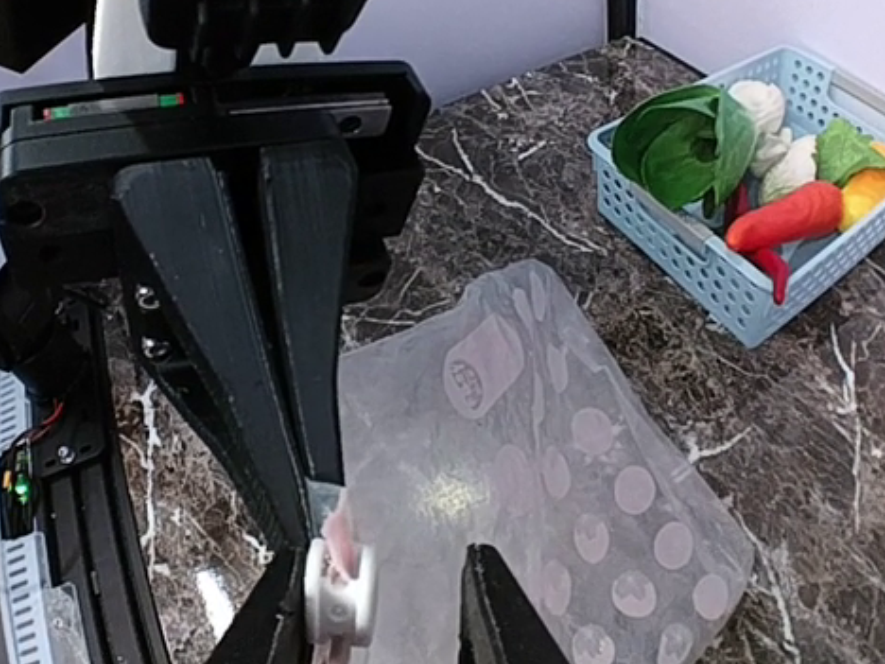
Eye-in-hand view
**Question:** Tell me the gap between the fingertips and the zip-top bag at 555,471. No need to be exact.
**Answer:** Around 338 millimetres to the zip-top bag at 555,471.

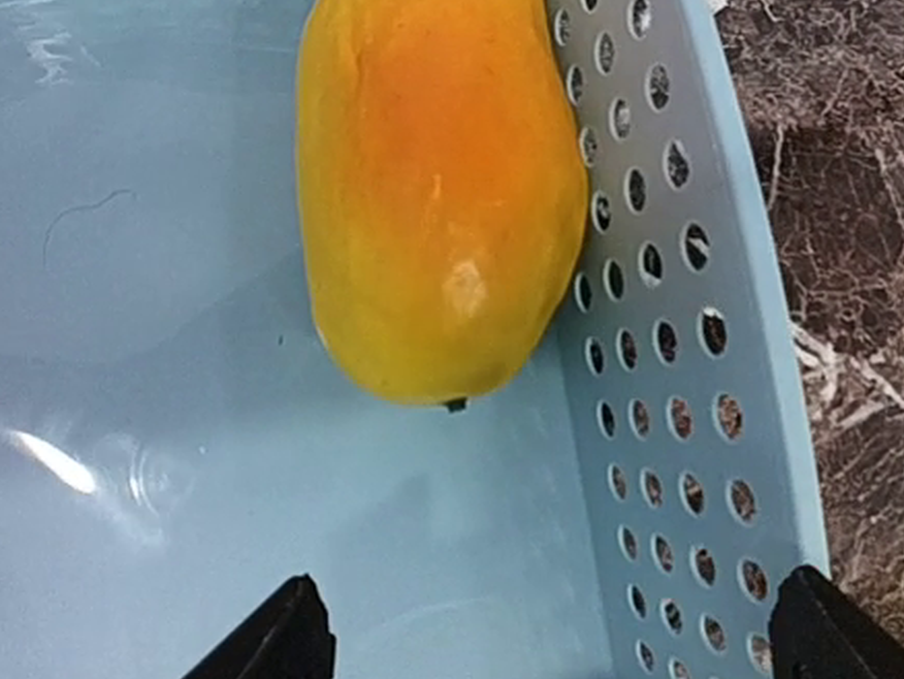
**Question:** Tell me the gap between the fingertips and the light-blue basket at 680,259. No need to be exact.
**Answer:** Around 65 millimetres to the light-blue basket at 680,259.

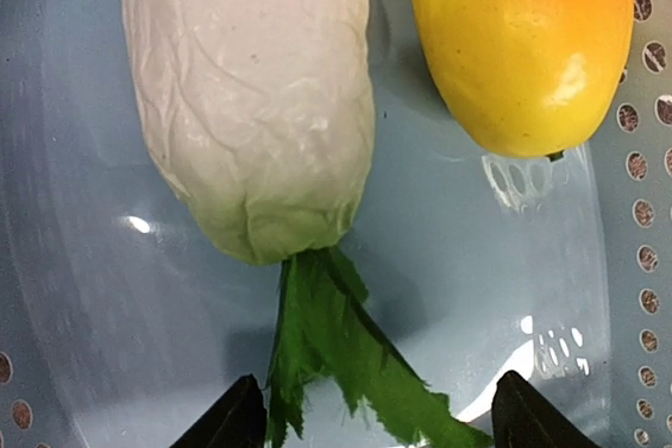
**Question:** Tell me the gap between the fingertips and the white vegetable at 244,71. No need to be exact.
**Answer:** Around 81 millimetres to the white vegetable at 244,71.

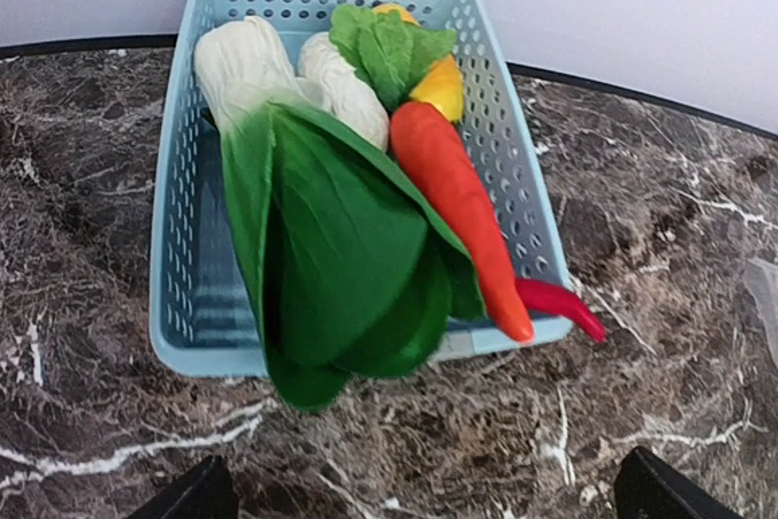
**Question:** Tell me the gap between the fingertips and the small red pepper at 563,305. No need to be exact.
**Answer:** Around 154 millimetres to the small red pepper at 563,305.

